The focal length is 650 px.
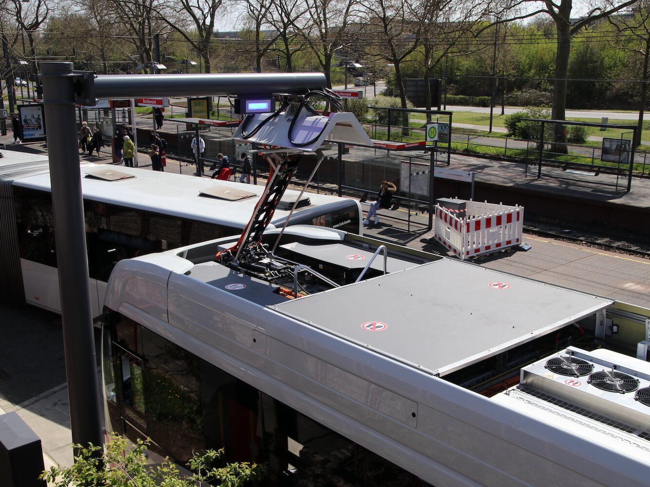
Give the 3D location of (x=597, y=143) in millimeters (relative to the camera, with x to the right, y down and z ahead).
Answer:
(12928, -4753, 30913)

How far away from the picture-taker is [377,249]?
5878 millimetres

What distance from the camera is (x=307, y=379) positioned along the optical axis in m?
3.87

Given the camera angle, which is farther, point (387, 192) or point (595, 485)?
point (387, 192)

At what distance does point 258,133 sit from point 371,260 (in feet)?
4.51

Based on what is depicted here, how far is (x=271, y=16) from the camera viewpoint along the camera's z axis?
44.9 m

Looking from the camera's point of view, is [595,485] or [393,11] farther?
[393,11]

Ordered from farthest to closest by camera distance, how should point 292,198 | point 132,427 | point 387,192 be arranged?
point 387,192, point 292,198, point 132,427

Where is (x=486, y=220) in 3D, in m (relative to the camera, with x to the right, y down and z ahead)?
(3.72, -0.53, 14.96)

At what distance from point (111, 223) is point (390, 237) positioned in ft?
26.8

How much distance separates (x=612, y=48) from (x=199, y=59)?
38607 mm

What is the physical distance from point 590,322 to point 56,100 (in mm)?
3874

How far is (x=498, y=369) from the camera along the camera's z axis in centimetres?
378

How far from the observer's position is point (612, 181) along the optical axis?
2144 cm

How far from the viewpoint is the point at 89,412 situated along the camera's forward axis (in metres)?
5.00

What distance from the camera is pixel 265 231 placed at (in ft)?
21.8

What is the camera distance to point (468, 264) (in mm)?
5064

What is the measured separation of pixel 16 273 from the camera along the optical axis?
1182 centimetres

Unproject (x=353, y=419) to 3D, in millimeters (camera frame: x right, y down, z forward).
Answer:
(160, 976, 3623)

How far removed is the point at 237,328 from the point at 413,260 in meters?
1.93

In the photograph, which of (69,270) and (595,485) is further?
(69,270)

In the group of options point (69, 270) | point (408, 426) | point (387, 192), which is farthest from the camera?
point (387, 192)

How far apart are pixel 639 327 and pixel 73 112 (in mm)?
3994
